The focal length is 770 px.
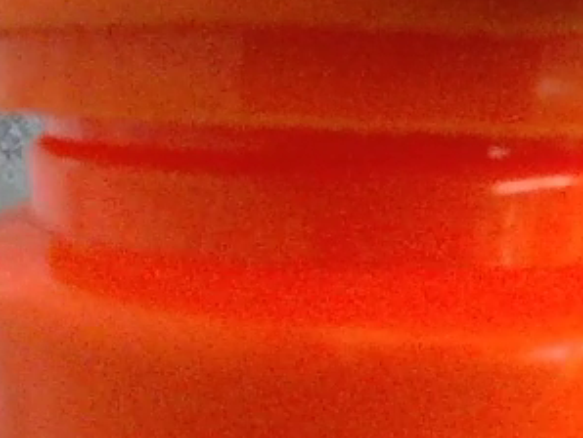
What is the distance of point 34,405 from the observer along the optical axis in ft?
0.16

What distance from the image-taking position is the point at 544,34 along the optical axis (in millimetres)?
43

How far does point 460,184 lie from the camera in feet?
0.15

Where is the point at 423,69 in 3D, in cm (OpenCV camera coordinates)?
(0.7, -0.8, 4.4)

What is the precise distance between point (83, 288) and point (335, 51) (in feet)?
0.07

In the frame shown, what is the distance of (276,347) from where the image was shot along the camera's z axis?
4.4 cm

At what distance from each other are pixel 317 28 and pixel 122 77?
13mm

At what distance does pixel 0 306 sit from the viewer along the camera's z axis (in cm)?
5.1

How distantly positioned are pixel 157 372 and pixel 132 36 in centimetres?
2.0

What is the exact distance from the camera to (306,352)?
1.71 inches

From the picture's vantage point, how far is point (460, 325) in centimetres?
4.4

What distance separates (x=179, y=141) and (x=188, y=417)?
0.02 meters

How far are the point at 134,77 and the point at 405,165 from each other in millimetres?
17

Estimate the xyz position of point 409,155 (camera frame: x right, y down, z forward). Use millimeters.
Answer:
(7, -4, 46)

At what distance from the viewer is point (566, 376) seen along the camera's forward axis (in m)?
0.04

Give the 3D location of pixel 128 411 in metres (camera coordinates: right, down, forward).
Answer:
(-0.010, 0.012, 0.046)

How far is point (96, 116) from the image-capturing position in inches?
1.98
